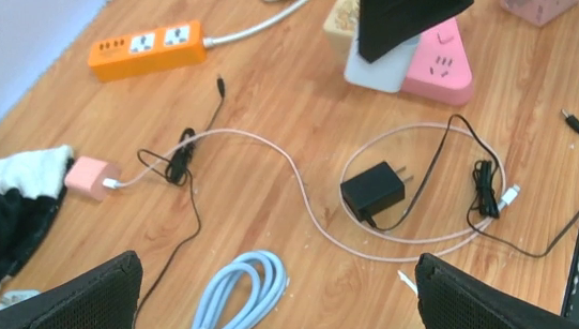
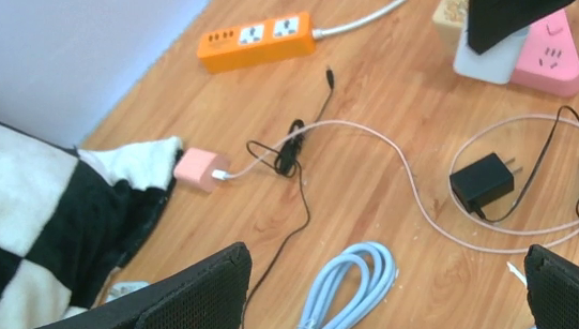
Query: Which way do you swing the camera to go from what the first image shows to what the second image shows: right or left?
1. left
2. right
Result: 1. left
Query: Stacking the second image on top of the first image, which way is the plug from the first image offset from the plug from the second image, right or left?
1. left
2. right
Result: 1. left
